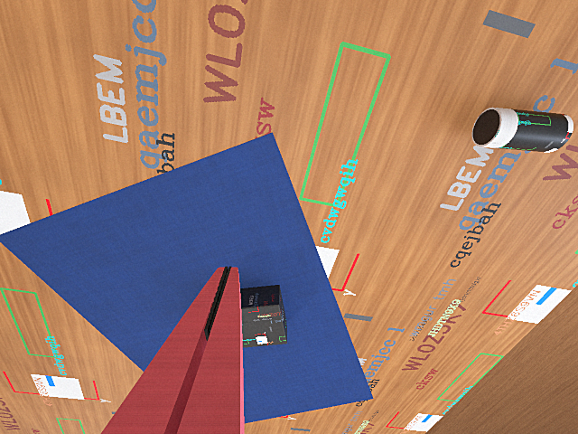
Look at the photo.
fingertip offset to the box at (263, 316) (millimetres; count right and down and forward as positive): [+6, +117, +71]
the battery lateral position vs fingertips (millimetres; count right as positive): +183
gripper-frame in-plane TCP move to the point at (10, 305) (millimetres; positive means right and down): [-267, +128]
